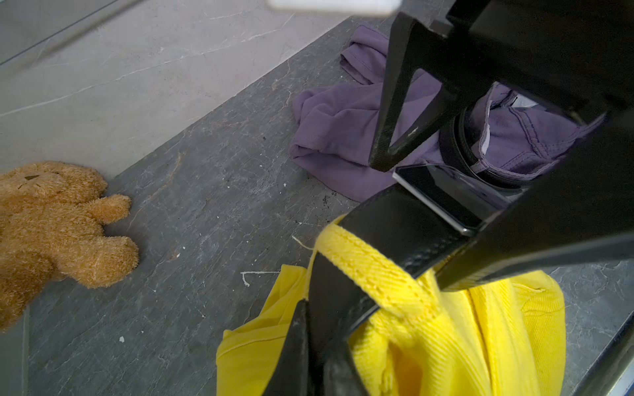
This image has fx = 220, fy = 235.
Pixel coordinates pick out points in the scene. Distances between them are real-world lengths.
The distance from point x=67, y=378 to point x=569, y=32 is 592 mm.
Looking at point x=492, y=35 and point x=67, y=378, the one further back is point x=67, y=378.
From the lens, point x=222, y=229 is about 391 mm away.
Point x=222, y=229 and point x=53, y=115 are 359 mm apart.
